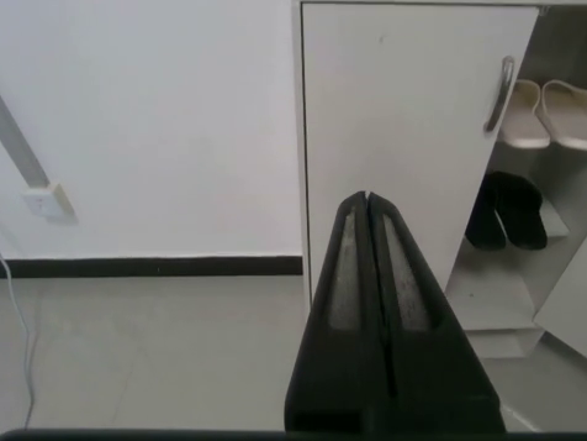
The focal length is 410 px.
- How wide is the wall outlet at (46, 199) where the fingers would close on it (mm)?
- The wall outlet at (46, 199): about 72 millimeters.
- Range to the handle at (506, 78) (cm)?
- Depth: 41.9 centimeters.
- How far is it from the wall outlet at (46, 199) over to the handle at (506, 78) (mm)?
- That's roughly 860 millimeters.
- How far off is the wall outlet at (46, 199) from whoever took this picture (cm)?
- Close to 81.0 centimeters.
